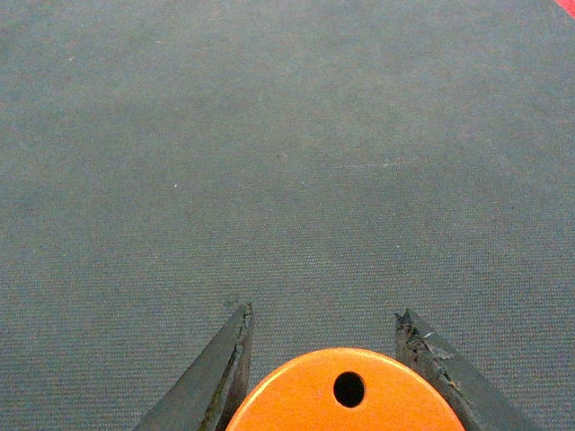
is the orange caps seen at (346, 400) nearer to camera compared to pixel (333, 157)
True or false? true
From this vantage point, how far off is pixel (159, 224) in mm? Roughly is fine. Number only. 273
Distance of pixel (384, 200) from the lens in mm? Roughly is fine. Number only. 272
